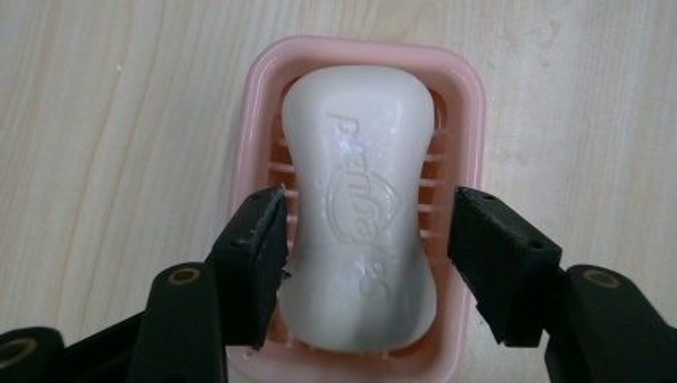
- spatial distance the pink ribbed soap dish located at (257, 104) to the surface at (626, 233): 16 cm
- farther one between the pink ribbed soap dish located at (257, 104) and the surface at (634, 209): the surface at (634, 209)
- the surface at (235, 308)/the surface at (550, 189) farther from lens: the surface at (550, 189)
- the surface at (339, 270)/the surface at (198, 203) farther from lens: the surface at (198, 203)
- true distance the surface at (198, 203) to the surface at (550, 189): 15 cm
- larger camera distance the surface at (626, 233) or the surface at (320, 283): the surface at (626, 233)
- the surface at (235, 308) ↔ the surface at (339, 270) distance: 4 cm
